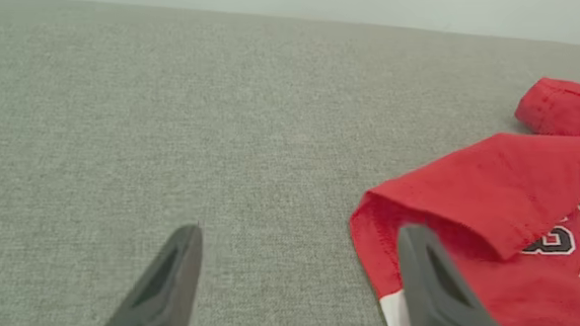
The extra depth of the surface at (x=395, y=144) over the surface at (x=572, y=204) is 2.0 inches.
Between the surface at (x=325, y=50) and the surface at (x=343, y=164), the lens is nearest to the surface at (x=343, y=164).
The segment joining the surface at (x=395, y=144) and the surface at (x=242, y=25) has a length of 6.5 inches.
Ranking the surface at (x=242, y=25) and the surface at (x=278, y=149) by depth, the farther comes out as the surface at (x=242, y=25).
